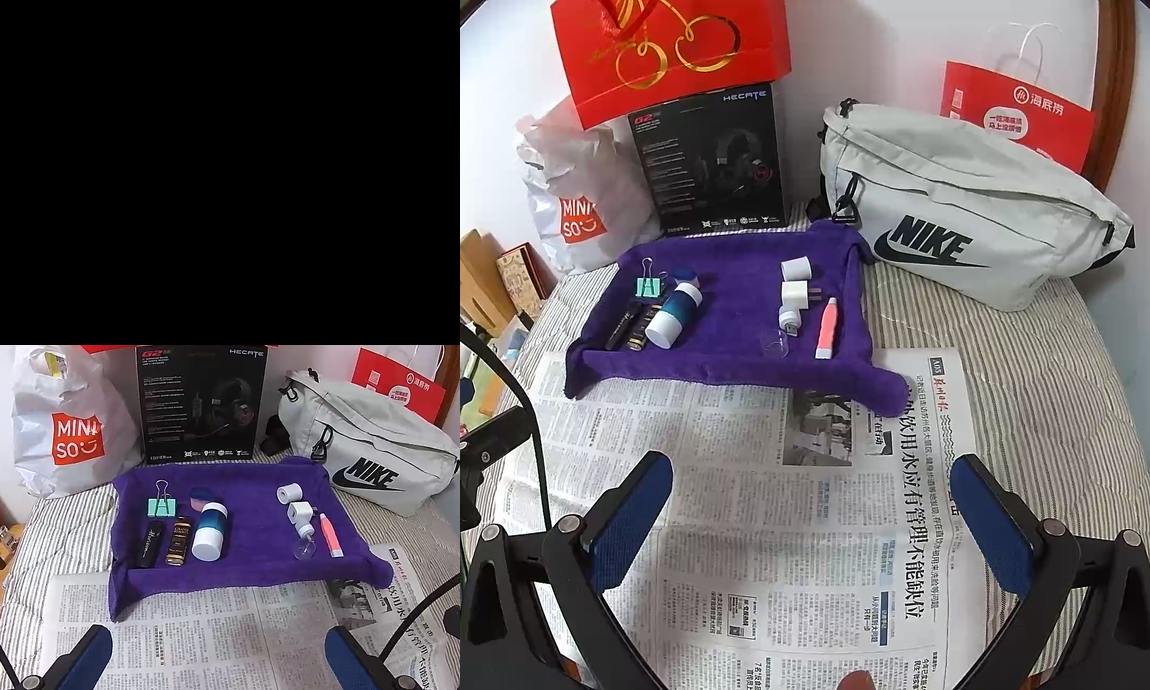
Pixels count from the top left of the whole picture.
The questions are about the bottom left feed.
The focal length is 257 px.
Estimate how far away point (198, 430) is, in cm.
42.4
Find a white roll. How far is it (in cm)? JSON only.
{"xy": [289, 493], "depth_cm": 38.9}
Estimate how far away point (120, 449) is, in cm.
38.7
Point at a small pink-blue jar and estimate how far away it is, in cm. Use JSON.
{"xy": [200, 497], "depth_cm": 36.2}
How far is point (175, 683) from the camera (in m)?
0.239
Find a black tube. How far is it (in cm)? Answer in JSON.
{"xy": [150, 544], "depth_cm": 33.1}
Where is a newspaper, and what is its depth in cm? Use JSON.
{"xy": [189, 682], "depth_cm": 24.1}
